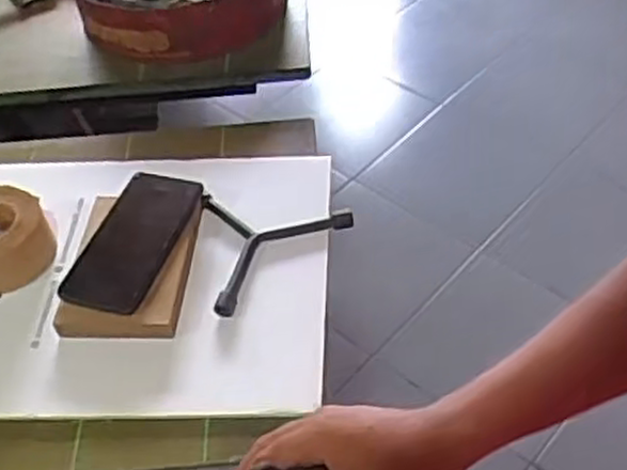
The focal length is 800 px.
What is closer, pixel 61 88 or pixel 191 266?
pixel 191 266

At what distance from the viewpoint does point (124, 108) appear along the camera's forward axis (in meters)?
1.01

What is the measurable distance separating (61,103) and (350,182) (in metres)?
1.20

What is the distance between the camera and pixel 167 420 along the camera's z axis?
2.118 feet

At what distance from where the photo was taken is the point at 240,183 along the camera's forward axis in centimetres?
83.1

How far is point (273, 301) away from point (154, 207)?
147 mm

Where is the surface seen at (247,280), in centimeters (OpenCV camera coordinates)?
(-5.9, 4.0, 71.7)

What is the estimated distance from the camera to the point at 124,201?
0.76m

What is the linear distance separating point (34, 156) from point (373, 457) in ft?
1.83

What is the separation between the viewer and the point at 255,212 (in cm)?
84.0

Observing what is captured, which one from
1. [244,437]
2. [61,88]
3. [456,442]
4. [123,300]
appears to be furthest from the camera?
[61,88]

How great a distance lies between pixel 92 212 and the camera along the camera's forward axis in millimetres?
782

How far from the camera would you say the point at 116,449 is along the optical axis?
0.63 metres

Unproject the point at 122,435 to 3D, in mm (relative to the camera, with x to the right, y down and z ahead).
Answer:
(-151, 158, 639)

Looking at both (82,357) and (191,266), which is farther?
(191,266)

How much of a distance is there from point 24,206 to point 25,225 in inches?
0.93

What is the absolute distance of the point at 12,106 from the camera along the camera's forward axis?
3.230 feet

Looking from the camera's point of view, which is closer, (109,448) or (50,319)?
(109,448)

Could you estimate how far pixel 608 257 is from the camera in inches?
76.61

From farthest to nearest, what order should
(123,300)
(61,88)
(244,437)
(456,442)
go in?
(61,88), (123,300), (244,437), (456,442)

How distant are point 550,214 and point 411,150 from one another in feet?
1.48

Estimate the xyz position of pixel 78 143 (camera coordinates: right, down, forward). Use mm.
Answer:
(-251, -98, 870)

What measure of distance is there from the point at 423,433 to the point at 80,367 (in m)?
0.32
